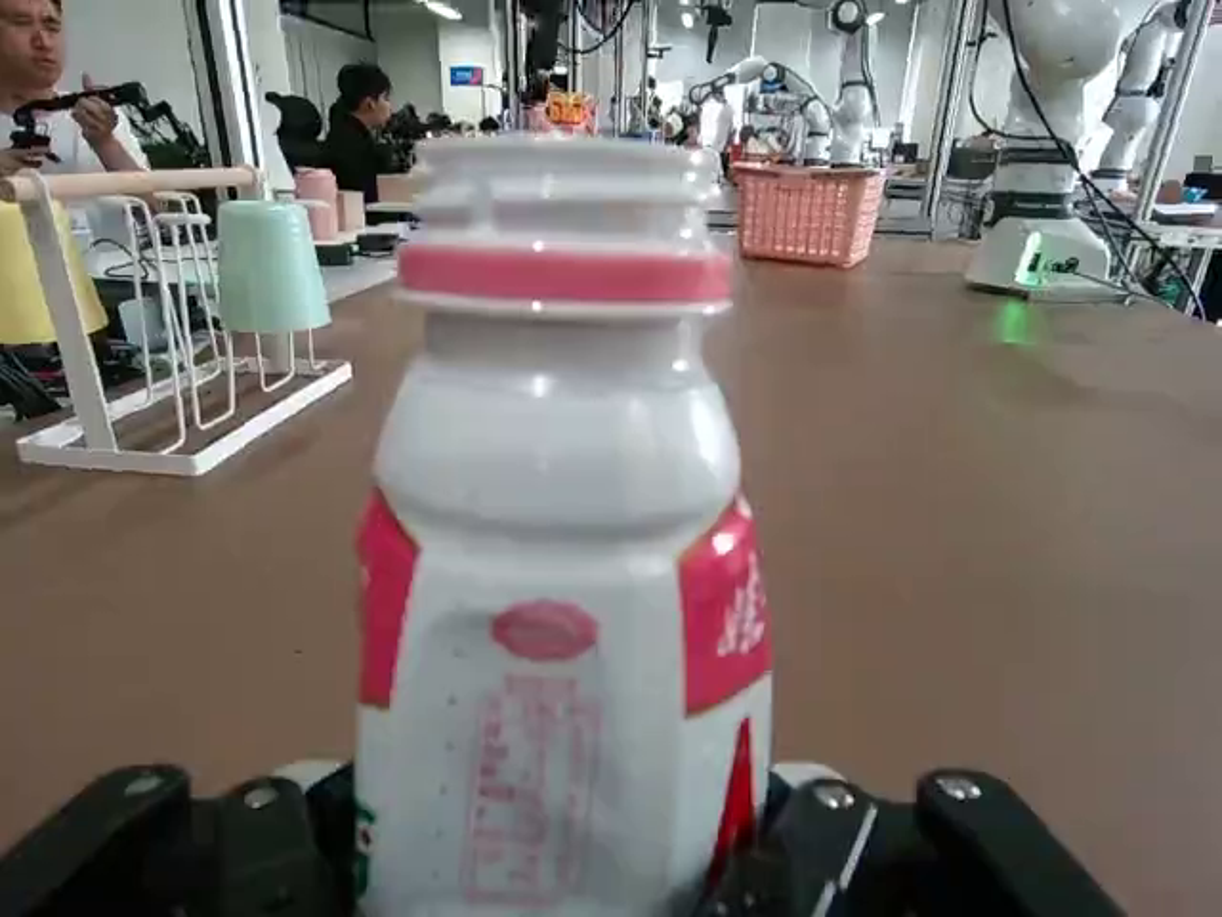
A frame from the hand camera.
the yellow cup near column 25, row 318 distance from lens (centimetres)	46.2
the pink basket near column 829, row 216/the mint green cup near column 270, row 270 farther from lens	pink basket
